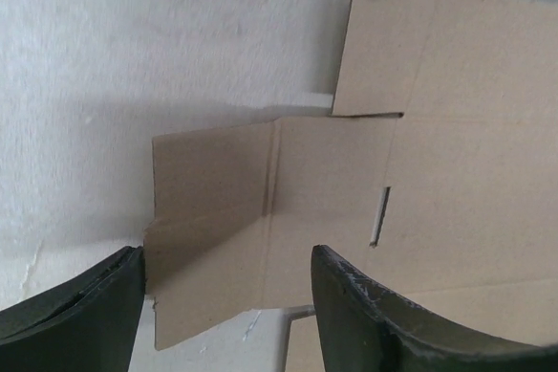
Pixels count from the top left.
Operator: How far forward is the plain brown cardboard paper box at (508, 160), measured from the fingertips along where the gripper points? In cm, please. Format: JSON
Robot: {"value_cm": 6.0}
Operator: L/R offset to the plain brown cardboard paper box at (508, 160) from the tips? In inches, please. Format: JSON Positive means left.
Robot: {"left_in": -5.2}
